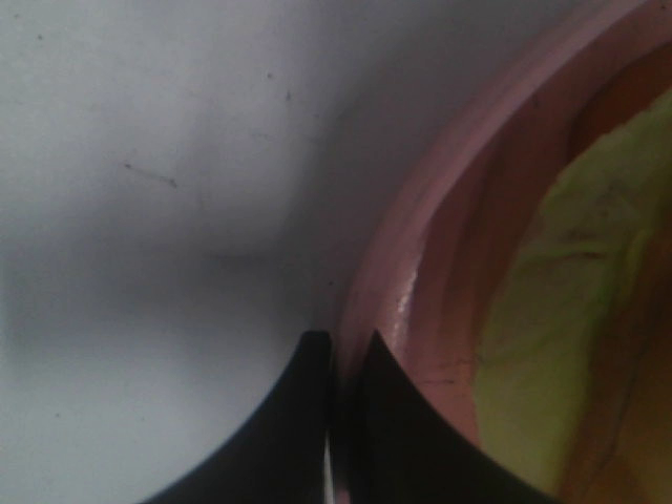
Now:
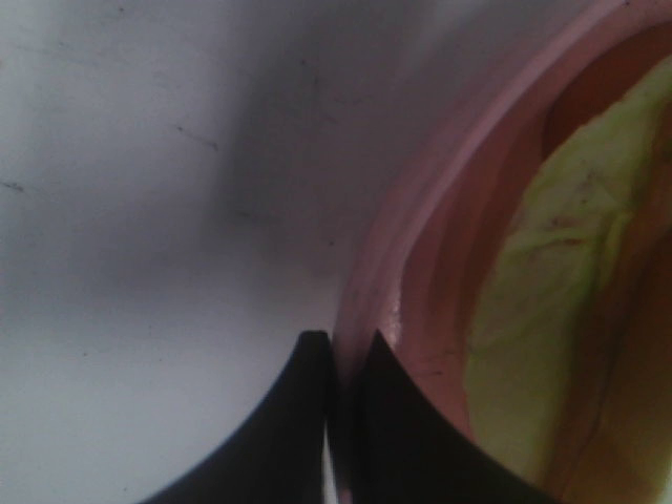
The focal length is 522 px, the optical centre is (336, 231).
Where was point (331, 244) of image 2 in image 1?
[327, 285]
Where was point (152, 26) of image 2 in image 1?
[79, 52]
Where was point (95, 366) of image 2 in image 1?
[68, 424]
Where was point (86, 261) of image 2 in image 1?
[42, 316]
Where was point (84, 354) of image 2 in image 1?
[55, 412]
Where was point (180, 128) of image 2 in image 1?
[128, 165]
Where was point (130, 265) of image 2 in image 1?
[92, 318]
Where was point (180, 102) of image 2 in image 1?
[124, 136]
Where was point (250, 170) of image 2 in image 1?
[219, 207]
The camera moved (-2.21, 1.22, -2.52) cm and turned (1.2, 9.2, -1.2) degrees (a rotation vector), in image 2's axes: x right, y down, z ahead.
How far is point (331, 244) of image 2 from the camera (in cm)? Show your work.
In image 1: (327, 285)
Lens distortion: small
Corrected for the turn = (327, 285) rotated by (-1.2, -9.2, 1.2) degrees = (241, 296)
Disparity in x = 241 - 331 = -90 px
Pixels from centre = 241 - 336 = -95 px
Depth = (focal length * move right - pixels from centre * move ahead) / disparity = (522 * (-2.21) - (-95) * (-2.52)) / (-90) = (-1153.62 - 239.4) / (-90) = -1393.02 / (-90) = 15.5 cm
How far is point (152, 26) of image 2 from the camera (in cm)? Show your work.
In image 1: (79, 52)
Lens distortion: small
Corrected for the turn = (79, 52) rotated by (-1.2, -9.2, 1.2) degrees = (-28, 40)
Disparity in x = -28 - 152 = -180 px
Pixels from centre = -28 - 336 = -364 px
Depth = (focal length * move right - pixels from centre * move ahead) / disparity = (522 * (-2.21) - (-364) * (-2.52)) / (-180) = (-1153.62 - 917.28) / (-180) = -2070.9 / (-180) = 11.5 cm
